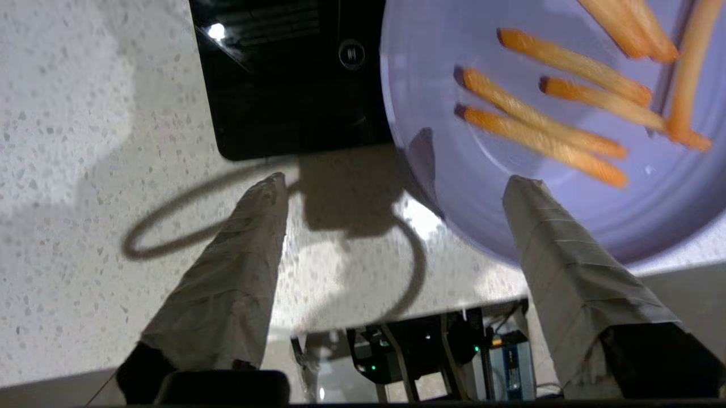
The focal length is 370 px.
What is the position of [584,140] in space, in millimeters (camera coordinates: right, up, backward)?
(116, 36, -196)

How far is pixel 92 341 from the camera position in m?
0.196

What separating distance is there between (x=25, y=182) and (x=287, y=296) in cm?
13.9

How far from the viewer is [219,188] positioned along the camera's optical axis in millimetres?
190

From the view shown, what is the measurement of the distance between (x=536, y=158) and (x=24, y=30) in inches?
10.04

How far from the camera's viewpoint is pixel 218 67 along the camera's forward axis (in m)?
0.178

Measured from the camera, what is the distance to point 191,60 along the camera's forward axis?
0.178 m

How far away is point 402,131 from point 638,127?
13.1 centimetres

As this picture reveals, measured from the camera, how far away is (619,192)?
0.673ft

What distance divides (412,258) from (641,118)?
144mm

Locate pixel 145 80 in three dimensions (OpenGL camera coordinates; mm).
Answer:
(-106, 61, -177)

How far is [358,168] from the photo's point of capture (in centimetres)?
19.7

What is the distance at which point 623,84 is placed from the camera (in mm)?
193

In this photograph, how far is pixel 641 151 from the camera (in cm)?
20.1

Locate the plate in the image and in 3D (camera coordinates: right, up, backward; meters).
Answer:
[442,84], at (0.039, 0.062, -0.186)
